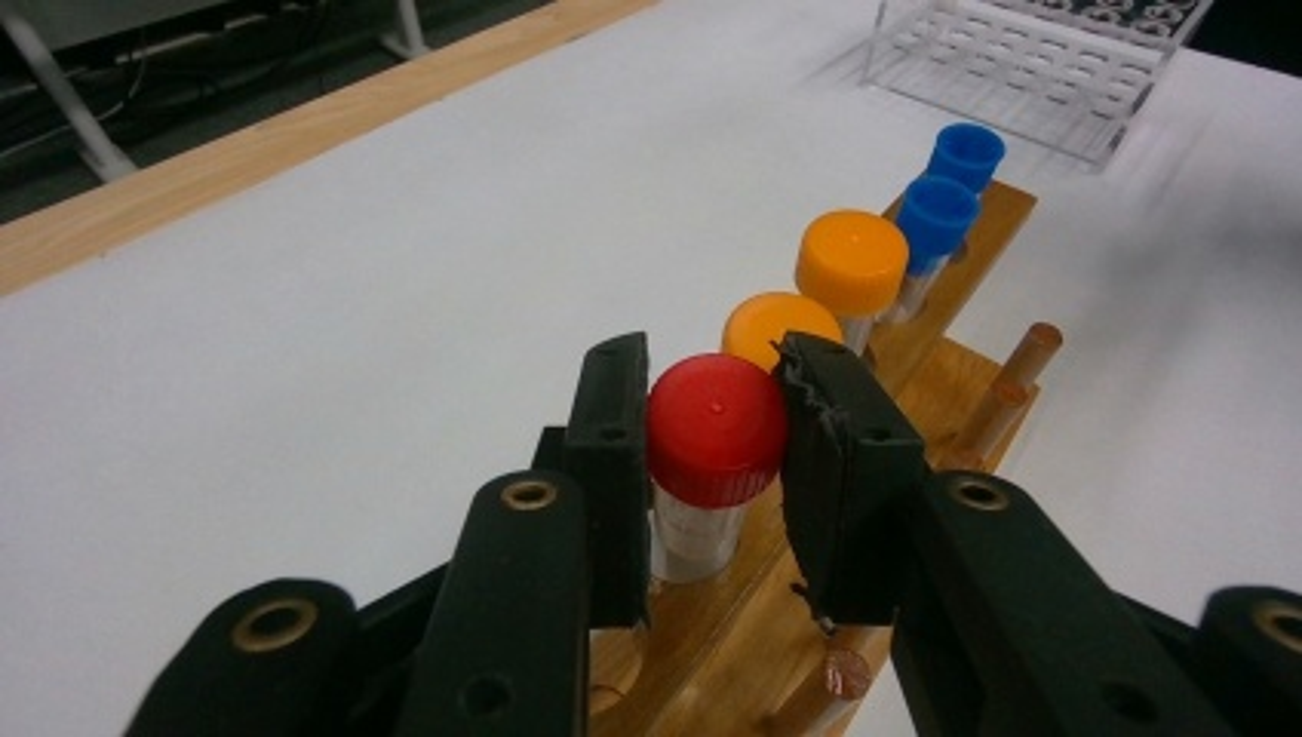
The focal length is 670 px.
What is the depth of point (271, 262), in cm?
31.4
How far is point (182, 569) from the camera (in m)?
0.21
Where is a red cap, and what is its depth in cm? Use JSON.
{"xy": [717, 413], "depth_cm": 8.8}
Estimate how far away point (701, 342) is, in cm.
28.4
